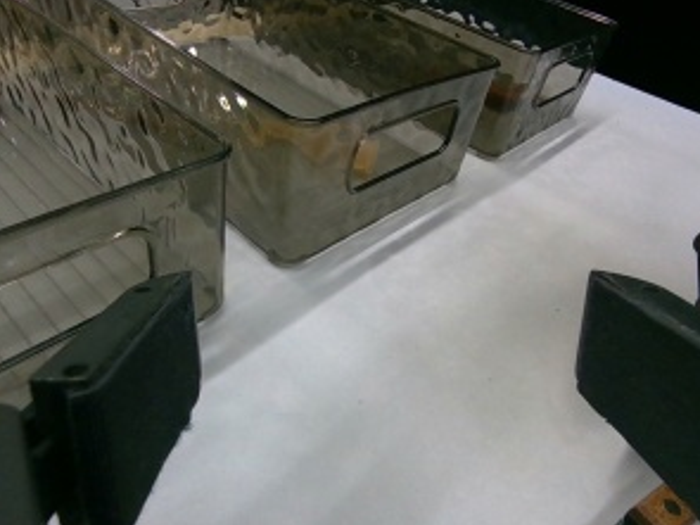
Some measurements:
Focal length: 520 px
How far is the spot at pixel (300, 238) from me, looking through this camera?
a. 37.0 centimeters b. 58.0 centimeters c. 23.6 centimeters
c. 23.6 centimeters
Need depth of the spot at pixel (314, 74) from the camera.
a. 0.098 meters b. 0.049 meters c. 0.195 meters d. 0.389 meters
d. 0.389 meters
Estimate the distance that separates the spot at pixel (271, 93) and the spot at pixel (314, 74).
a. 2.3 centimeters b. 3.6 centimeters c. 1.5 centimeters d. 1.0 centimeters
b. 3.6 centimeters
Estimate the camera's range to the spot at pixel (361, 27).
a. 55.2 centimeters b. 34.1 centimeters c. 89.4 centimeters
b. 34.1 centimeters
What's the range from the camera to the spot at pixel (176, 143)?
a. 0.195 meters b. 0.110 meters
a. 0.195 meters
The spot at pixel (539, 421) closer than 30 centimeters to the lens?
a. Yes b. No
a. Yes
